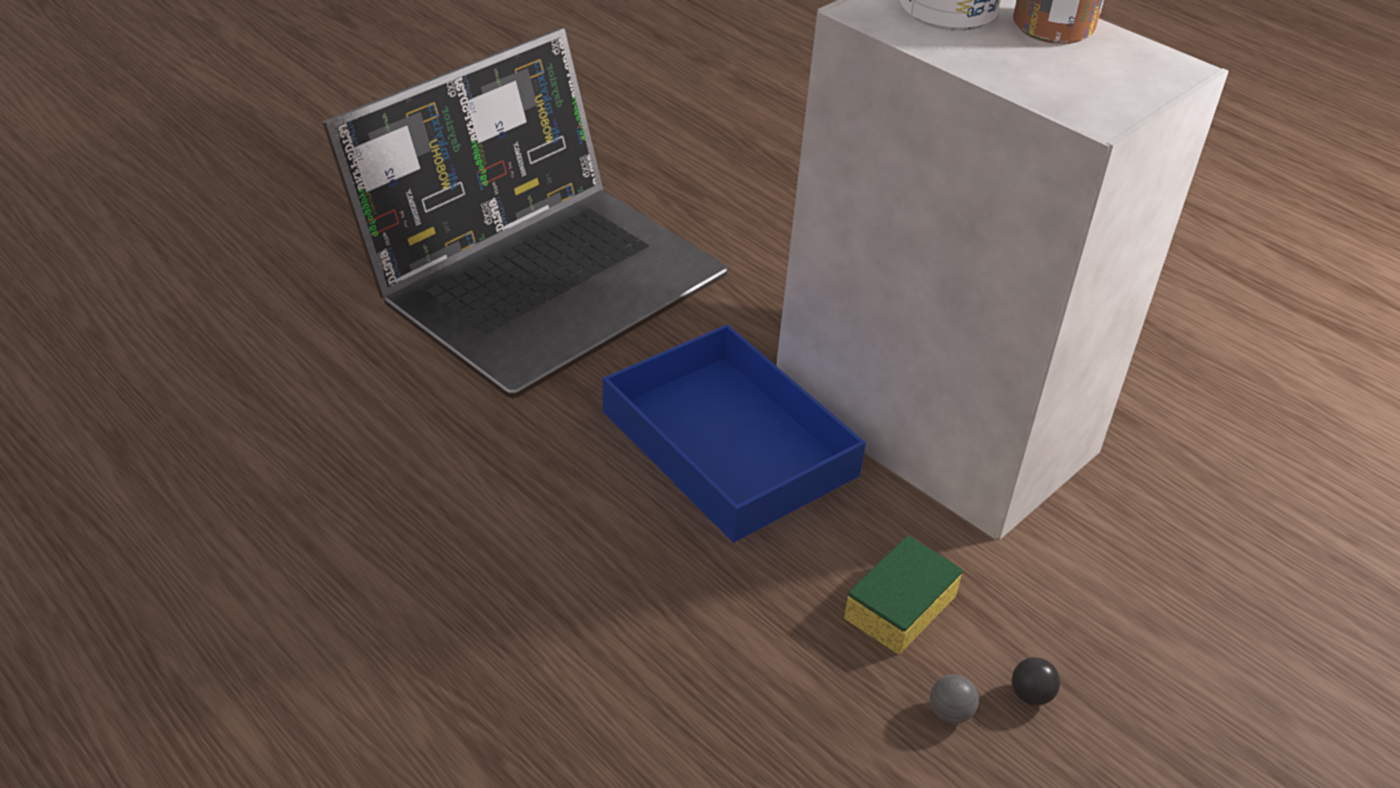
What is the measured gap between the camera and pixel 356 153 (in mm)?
1560

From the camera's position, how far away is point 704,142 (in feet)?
6.387

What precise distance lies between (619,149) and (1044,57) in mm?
830

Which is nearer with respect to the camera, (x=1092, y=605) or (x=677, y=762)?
(x=677, y=762)

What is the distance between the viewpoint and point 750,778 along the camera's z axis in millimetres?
1172

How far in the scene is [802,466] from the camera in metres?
1.458

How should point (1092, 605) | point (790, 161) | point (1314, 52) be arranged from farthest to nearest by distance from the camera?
point (1314, 52) > point (790, 161) > point (1092, 605)

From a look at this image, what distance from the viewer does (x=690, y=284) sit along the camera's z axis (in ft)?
5.492

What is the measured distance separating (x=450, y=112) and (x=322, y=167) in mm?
301

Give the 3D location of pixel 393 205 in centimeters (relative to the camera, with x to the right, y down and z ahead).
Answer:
(-35.8, -22.0, 160.7)

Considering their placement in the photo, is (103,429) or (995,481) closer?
(995,481)

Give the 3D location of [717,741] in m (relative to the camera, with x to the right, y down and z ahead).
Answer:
(0.015, 0.303, 1.199)

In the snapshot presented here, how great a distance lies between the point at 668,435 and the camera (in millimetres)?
1483

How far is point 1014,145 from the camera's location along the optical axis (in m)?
1.158

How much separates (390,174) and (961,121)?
71.4cm

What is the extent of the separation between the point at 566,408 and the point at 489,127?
0.394 m

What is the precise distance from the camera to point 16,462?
1407 millimetres
